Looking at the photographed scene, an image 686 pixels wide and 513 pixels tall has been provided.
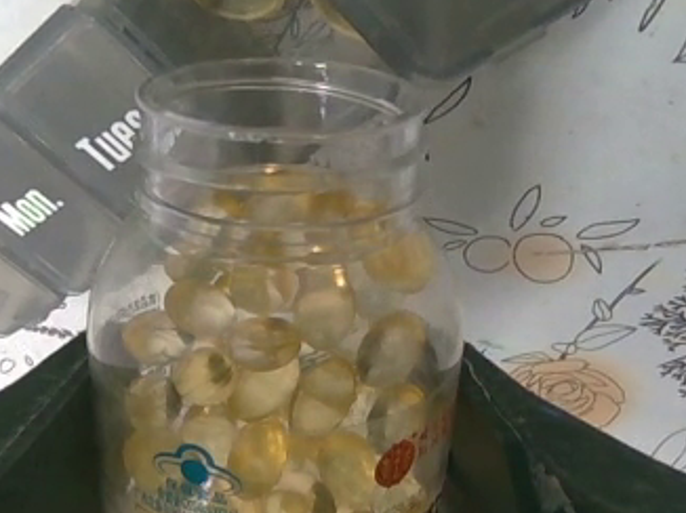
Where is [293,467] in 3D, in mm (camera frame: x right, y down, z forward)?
(-6, 25, 99)

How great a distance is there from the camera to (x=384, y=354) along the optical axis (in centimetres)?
10.0

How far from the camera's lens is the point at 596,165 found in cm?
14.0

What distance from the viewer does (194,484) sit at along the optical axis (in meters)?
0.100

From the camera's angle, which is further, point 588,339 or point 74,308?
point 74,308

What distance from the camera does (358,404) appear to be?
0.100 meters

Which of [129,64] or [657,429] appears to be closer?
[129,64]

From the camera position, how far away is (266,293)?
0.097 meters

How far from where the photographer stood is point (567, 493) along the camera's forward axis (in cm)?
7.6

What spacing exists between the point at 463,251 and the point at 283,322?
0.230ft

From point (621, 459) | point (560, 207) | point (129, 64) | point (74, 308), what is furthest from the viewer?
point (74, 308)

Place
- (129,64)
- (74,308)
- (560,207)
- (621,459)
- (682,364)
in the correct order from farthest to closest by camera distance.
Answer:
(74,308)
(682,364)
(560,207)
(129,64)
(621,459)

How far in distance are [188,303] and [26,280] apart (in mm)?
68

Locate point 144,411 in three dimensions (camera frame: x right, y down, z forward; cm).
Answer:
(-2.5, 1.9, 10.0)

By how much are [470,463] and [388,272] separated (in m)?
0.027

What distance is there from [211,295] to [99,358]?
0.021 metres

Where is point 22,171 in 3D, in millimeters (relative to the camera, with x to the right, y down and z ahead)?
(-54, -14, 134)

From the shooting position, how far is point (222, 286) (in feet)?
0.318

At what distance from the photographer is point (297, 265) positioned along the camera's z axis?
0.321 ft

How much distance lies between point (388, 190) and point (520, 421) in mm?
31

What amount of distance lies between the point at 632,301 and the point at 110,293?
101mm

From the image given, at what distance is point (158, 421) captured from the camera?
0.100 meters

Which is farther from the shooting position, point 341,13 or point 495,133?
point 495,133
